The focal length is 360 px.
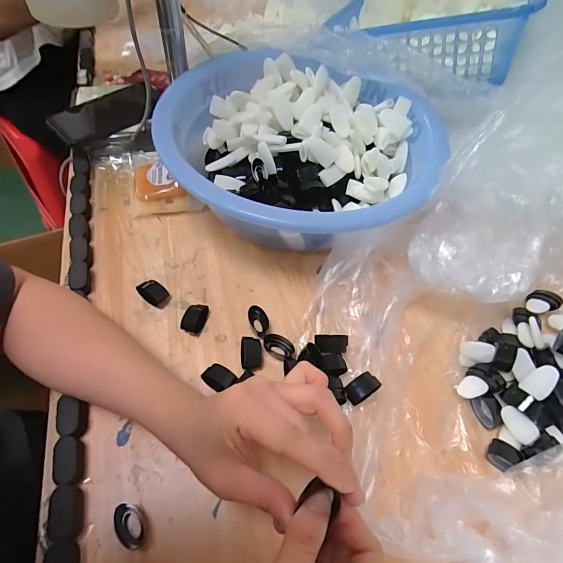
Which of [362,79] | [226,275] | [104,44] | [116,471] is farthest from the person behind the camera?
[104,44]

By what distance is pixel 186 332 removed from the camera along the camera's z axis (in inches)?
15.16

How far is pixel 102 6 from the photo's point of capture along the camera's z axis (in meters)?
0.408

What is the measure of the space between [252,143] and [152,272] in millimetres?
224

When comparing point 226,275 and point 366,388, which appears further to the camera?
point 226,275

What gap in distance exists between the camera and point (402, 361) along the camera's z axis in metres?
0.374

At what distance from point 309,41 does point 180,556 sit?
60.8cm

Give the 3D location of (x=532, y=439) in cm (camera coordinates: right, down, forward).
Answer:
(22.9, 14.4, 32.8)

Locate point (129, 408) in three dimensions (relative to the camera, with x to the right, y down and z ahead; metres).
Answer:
(-0.114, 0.095, 0.270)

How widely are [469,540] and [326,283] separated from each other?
238 millimetres

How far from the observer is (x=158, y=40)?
0.794 metres

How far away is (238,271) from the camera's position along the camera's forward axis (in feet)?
1.434

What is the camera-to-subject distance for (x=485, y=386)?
0.353 m

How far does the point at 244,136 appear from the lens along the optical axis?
0.502 meters

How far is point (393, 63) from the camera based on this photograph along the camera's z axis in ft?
1.707

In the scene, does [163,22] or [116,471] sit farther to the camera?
[163,22]

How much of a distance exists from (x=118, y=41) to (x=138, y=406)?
0.808 m

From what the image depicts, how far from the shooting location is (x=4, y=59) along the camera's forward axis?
2.293ft

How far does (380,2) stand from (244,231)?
1.989ft

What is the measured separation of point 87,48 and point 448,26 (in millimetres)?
628

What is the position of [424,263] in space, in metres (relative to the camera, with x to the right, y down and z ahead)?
(0.150, -0.019, 0.378)

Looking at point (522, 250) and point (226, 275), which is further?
point (226, 275)

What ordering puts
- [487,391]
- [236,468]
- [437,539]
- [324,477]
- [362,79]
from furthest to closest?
[362,79]
[487,391]
[437,539]
[236,468]
[324,477]
